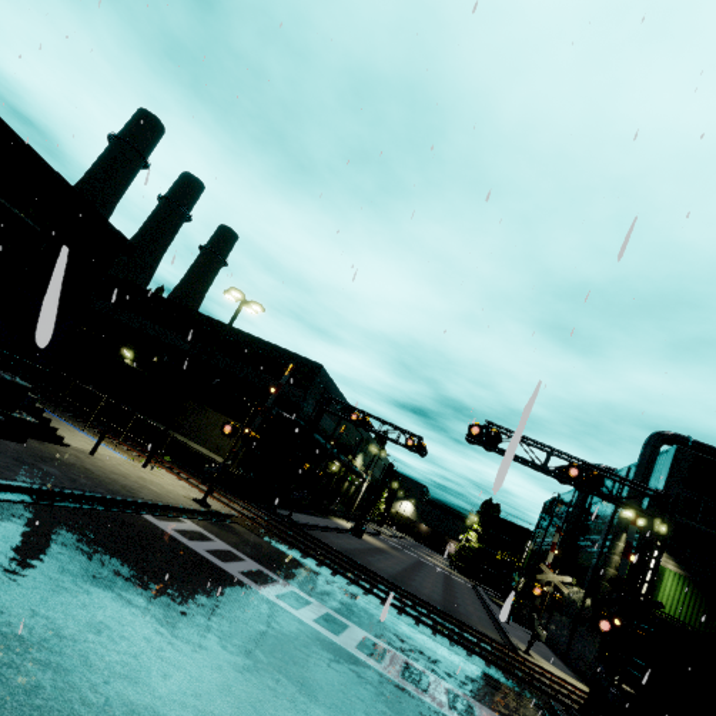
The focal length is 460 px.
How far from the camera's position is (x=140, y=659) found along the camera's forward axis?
22.8 ft

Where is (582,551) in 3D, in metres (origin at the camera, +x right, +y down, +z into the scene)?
(18.88, 16.51, 38.44)

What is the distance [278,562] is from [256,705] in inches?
441

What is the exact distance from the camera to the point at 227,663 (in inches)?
323

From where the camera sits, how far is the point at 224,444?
28687 mm

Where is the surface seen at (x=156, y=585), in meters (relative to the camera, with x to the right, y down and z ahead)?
(-4.54, 5.16, 9.95)

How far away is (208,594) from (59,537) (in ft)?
12.1

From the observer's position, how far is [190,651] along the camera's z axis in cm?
797

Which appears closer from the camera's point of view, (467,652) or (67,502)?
(67,502)

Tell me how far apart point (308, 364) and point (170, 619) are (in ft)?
86.6

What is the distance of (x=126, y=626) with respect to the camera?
766 centimetres

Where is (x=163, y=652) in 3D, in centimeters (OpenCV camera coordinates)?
(-330, 502, 747)

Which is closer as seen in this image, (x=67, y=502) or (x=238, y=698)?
(x=238, y=698)

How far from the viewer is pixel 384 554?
147ft

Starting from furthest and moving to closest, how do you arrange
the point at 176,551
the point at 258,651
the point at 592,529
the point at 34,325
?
the point at 592,529, the point at 34,325, the point at 176,551, the point at 258,651

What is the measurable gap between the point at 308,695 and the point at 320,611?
6132 mm

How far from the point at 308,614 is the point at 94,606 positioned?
7.47m

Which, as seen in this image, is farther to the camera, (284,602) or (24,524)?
(284,602)

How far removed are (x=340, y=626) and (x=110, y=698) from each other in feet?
31.1

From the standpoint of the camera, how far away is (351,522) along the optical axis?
203 feet

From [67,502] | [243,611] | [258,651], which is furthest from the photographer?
[67,502]

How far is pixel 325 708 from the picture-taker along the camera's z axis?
8.47m

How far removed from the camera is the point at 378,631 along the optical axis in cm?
1577
